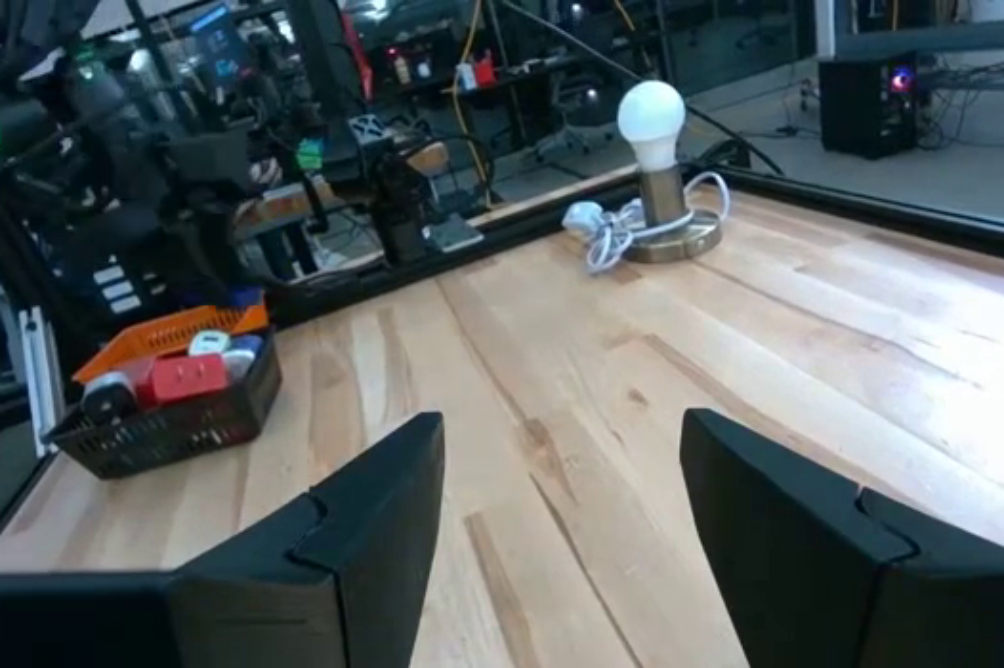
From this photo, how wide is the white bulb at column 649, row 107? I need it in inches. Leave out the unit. 2
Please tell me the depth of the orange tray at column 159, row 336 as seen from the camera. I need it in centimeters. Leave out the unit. 61
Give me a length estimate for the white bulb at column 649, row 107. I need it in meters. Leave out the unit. 0.08
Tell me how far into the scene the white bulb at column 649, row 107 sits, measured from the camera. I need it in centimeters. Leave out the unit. 57
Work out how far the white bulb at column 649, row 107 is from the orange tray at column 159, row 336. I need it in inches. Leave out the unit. 21
